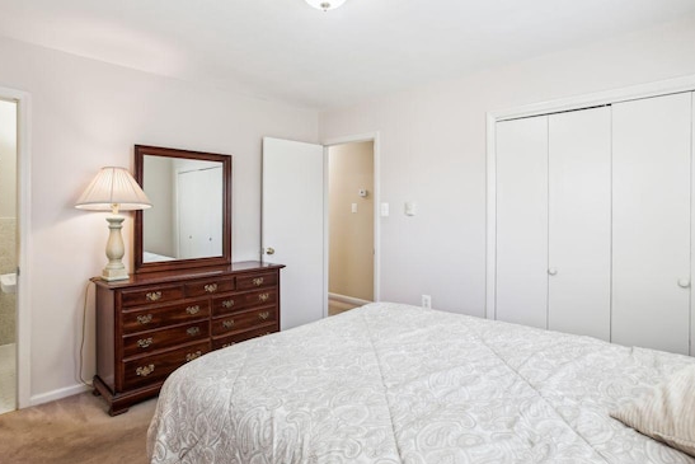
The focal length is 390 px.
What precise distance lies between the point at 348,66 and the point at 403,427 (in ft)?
8.62

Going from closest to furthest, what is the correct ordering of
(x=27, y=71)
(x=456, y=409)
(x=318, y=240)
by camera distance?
(x=456, y=409) < (x=27, y=71) < (x=318, y=240)

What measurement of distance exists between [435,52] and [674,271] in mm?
2024

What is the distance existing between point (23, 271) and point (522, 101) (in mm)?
3581

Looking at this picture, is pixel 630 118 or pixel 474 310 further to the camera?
pixel 474 310

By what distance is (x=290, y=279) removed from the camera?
12.7ft

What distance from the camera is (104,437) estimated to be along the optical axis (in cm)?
217

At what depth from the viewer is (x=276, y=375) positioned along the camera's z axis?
4.32 ft

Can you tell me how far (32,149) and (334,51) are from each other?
2.07m

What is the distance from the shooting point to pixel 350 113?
12.9 ft

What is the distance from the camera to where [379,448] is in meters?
0.92

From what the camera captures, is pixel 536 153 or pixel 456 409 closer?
pixel 456 409

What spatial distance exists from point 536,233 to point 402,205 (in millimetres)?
1164

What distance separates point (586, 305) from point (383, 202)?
5.99 ft

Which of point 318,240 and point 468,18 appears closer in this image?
point 468,18

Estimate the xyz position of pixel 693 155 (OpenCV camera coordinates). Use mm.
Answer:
(1986, -436, 2250)

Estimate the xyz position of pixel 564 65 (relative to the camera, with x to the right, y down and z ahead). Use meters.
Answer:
(1.48, -1.13, 2.68)

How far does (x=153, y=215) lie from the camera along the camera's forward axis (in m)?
2.99

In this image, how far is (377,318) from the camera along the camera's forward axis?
2.07 m

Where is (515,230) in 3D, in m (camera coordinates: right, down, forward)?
(1.25, -0.01, 2.91)

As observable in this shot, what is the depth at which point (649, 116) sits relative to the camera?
238 cm

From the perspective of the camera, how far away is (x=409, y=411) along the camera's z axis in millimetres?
1091

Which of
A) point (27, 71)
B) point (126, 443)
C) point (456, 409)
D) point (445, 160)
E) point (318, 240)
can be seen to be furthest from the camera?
point (318, 240)
